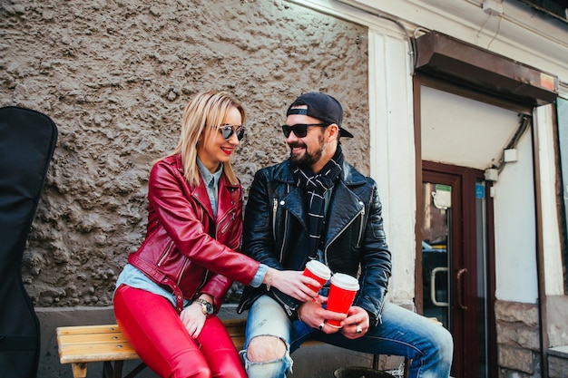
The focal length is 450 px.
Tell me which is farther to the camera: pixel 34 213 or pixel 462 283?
pixel 462 283

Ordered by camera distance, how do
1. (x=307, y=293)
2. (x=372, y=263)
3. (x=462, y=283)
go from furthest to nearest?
(x=462, y=283), (x=372, y=263), (x=307, y=293)

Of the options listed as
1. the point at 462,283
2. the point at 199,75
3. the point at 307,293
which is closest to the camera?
the point at 307,293

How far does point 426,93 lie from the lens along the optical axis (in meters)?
4.14

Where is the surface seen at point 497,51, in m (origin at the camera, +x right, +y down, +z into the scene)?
(2.12, -1.37, 4.51)

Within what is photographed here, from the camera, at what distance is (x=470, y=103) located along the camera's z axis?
14.4ft

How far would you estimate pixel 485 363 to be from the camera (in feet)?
15.1

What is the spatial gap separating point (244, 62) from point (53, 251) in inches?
67.8

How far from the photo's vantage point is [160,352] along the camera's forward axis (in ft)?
5.92

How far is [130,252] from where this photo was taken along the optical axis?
8.73 feet

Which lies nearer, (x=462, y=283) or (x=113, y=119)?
(x=113, y=119)

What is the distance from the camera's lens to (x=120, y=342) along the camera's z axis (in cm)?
208

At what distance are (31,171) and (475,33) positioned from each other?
3.99 meters

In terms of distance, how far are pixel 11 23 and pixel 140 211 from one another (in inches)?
49.1

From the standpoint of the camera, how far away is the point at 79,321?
250 cm

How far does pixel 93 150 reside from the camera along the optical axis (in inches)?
103

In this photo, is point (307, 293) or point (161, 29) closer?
point (307, 293)

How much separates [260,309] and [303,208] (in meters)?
0.60

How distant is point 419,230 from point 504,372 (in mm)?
2039

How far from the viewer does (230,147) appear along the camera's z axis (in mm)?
2400

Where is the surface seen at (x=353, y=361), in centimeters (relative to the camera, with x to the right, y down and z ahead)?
(51, 126, 332)

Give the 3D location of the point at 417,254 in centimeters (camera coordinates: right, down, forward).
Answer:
(110, 54, 372)

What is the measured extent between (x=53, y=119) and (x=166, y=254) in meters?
1.07
